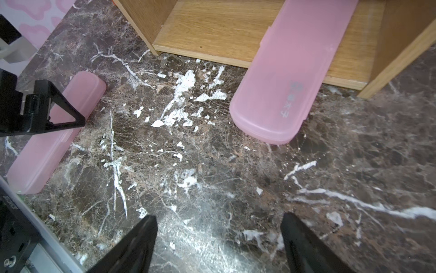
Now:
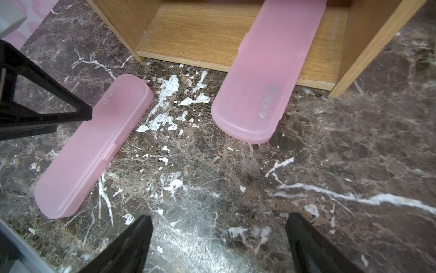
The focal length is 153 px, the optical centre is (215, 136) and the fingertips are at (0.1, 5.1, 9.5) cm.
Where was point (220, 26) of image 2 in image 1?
[240, 20]
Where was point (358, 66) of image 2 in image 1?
[398, 64]
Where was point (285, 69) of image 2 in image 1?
[311, 67]
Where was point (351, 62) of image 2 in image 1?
[390, 59]
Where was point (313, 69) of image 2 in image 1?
[342, 66]
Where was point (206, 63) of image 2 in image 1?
[225, 58]
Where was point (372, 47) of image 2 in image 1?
[420, 42]
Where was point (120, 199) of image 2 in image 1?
[134, 193]
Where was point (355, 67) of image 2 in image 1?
[394, 64]
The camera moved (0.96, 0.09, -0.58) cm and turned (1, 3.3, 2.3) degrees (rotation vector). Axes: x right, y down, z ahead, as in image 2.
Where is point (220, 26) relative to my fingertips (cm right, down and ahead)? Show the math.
Match in image 1: (240, 20)
Lens distortion: small
With the camera's turn undone = (240, 20) rotated by (-1, -3.3, -2.3) degrees = (226, 24)
Parallax in x = 226 - 220 = 6 px, too small to triangulate
Depth ~ 23.7 cm
Right of the camera ~ 0.7 cm
Down from the camera ~ -15.9 cm
Offset = (right, down, depth) - fingertips = (0.7, -15.9, 23.7) - (0.1, 5.1, 9.5) = (0.6, -21.0, 14.2) cm
Is that point where the fingertips would close? no
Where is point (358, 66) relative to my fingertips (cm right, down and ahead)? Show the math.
Match in image 1: (398, 64)
Lens distortion: small
With the camera's turn undone = (398, 64) rotated by (-1, -3.3, -2.3) degrees = (374, 65)
Parallax in x = 374 - 358 = 16 px
Pixels from centre = 374 - 215 = 159 px
Depth = (focal length * move right - pixels from centre * move ahead) / parallax = (153 * 0.96 - 159 * (-0.58)) / 16 = (146.88 - (-92.22)) / 16 = 239.1 / 16 = 14.9 cm
Right of the camera ~ 14.0 cm
Down from the camera ~ -6.4 cm
Offset = (right, down, depth) - fingertips = (14.0, -6.4, 14.9) - (0.1, 5.1, 9.5) = (13.9, -11.5, 5.4) cm
Is that point where the fingertips would close? no
